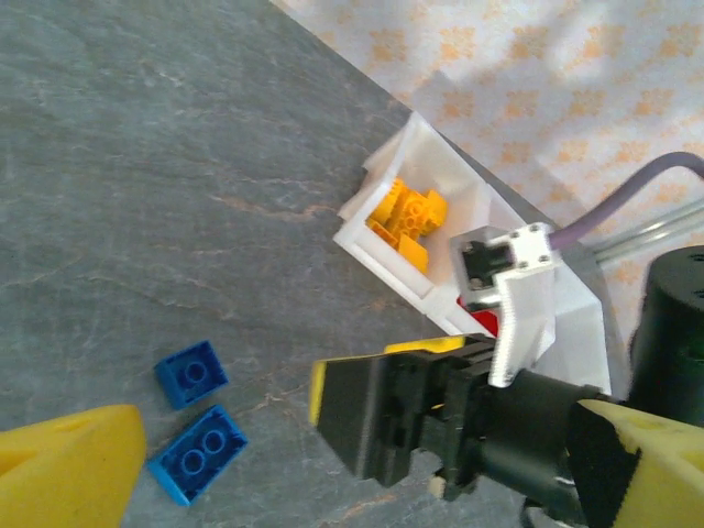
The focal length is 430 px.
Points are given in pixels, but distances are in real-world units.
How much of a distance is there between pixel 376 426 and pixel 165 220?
8.76 inches

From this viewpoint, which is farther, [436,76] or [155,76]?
[436,76]

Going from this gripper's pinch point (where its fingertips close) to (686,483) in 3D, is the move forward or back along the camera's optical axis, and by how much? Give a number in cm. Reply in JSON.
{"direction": "back", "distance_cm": 3.5}

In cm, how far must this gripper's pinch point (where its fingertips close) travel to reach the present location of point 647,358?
11.3

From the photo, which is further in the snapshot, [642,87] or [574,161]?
[574,161]

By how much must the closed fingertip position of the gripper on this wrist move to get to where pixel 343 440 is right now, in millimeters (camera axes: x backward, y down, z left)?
(-111, 48, 3)

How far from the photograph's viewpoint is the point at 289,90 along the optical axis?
1.564 ft

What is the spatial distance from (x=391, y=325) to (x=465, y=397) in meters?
0.243

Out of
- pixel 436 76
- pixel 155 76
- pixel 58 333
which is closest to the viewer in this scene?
pixel 58 333

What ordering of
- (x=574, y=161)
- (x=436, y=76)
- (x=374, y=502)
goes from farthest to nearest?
(x=574, y=161), (x=436, y=76), (x=374, y=502)

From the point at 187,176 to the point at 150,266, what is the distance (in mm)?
88

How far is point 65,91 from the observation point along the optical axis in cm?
31.4

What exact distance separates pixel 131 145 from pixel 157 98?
60mm

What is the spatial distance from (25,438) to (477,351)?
0.624 ft

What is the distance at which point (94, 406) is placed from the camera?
0.812ft

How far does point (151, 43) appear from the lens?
38.2 centimetres

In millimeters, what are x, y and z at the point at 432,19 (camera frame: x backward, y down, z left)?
(-557, -319, -112)

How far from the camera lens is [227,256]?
13.50 inches

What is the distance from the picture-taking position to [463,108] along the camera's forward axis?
26.08 inches

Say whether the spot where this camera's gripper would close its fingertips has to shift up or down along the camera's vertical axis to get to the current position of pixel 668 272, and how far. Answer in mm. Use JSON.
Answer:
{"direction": "up", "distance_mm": 32}

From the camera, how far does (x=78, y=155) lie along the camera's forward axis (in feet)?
0.987

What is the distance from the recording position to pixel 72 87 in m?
0.319

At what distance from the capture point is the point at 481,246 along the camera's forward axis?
205 mm

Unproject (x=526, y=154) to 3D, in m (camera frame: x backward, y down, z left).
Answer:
(-0.727, -0.187, -0.304)

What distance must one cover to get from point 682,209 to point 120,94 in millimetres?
924

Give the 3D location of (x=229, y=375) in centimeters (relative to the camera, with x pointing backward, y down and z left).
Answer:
(-30.4, 7.8, 8.3)

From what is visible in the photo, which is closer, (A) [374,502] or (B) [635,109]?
(A) [374,502]
